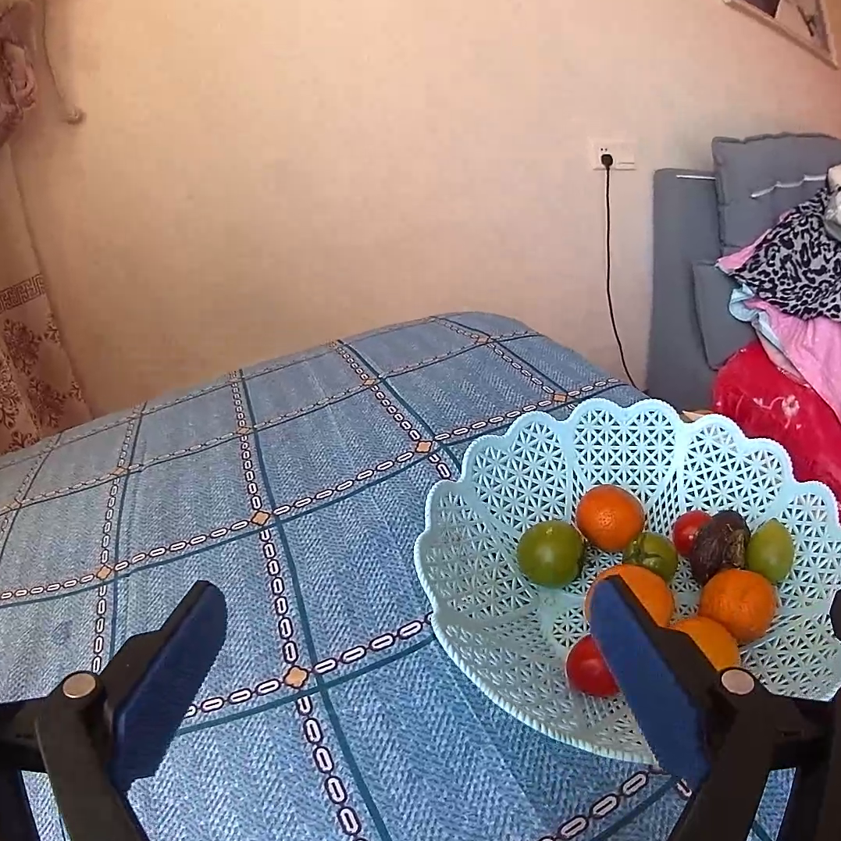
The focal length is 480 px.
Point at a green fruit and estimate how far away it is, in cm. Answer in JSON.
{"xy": [553, 548], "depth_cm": 22.1}
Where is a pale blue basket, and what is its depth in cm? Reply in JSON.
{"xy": [505, 629], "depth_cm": 20.9}
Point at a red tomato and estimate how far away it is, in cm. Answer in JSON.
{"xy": [588, 671], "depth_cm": 17.3}
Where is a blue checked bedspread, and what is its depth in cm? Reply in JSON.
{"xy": [340, 792], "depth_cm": 16.8}
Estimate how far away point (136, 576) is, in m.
0.284
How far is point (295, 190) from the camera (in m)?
0.980
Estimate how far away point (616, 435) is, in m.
0.276
